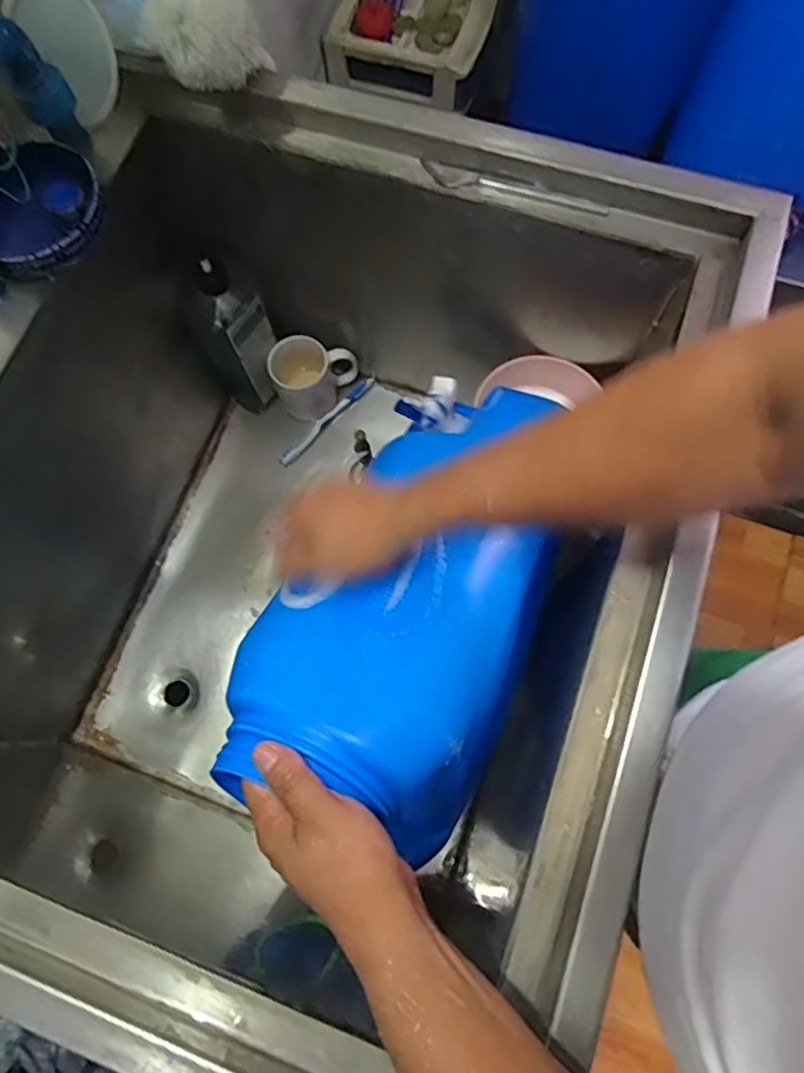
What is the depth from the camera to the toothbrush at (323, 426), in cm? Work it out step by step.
Edge pixels: (281, 465), (373, 378)
Actual size parallel to the image plane ≈ 18.1 cm
Size in the image = √((373 - 281)² + (465 - 378)²) = 127 px
Focal length ≈ 620 px
Depth = focal length · actual size / size in the image = 620 · 18.1 / 127 = 88.4 cm
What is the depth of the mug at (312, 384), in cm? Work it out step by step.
Edge pixels: (267, 372), (358, 372)
Actual size parallel to the image plane ≈ 12.6 cm
Size in the image = 358 - 267 = 91 px
Depth = focal length · actual size / size in the image = 620 · 12.6 / 91 = 85.8 cm
